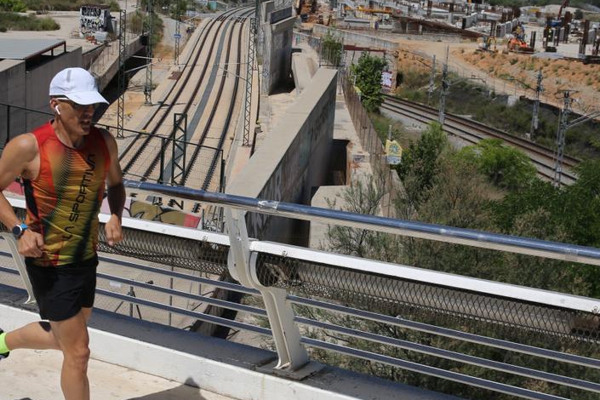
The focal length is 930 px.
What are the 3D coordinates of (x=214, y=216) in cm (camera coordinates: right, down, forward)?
(-141, 27, 1531)

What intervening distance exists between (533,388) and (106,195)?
3828 millimetres

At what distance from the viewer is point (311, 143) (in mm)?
23589

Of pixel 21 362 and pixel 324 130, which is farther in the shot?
pixel 324 130

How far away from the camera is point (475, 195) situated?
19.3m

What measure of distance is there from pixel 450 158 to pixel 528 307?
26.8m

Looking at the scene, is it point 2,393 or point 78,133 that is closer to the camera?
point 78,133

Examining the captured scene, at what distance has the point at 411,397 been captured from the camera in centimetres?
409

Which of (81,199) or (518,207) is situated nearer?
(81,199)

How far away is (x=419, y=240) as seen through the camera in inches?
422

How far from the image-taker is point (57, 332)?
3677 millimetres

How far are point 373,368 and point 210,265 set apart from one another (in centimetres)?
165

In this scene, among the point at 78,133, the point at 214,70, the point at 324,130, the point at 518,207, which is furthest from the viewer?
the point at 214,70

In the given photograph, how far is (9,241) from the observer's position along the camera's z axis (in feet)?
15.6

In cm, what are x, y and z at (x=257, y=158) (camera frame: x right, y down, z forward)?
(-76, -74, 1647)

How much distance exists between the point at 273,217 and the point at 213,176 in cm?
1398

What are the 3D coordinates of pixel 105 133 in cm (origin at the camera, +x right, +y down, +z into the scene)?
(-81, -28, 389)

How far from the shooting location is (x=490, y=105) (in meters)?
68.2

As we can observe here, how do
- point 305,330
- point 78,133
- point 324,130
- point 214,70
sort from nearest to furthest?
1. point 78,133
2. point 305,330
3. point 324,130
4. point 214,70

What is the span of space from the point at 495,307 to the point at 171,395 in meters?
1.64

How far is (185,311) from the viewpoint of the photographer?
4485 millimetres

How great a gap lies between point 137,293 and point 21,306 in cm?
842

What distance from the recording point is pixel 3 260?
13153mm
